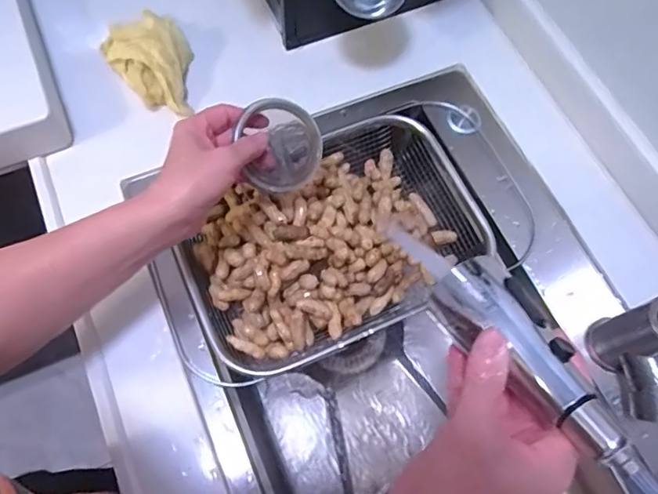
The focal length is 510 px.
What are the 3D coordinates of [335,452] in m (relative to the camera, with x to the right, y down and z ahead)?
(0.008, 0.249, 0.623)

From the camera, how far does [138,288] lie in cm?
46.7

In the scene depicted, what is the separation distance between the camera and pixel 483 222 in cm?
53.6

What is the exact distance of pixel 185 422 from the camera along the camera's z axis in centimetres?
45.1

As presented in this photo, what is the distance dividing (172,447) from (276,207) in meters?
0.23

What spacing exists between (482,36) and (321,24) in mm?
190

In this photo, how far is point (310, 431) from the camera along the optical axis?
0.63 m

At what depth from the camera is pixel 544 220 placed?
52.9cm

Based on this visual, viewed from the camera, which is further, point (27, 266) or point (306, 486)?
point (306, 486)

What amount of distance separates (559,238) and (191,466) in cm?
41.2

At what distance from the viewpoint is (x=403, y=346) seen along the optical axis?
26.50 inches

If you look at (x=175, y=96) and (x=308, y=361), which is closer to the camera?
(x=308, y=361)

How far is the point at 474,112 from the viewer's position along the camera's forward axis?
1.835 feet

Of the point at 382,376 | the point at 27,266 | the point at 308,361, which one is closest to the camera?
the point at 27,266

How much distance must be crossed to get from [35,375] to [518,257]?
1139 millimetres

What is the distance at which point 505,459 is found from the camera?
0.25 meters

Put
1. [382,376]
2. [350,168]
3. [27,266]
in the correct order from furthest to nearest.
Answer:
1. [382,376]
2. [350,168]
3. [27,266]

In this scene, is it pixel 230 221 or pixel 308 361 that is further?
pixel 230 221

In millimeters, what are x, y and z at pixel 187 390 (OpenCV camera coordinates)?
(-125, 127, 457)

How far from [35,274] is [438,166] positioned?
0.40m

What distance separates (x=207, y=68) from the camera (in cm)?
59.0

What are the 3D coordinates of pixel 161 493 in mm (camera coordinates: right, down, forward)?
(-141, 208, 435)

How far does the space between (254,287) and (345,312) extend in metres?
0.09
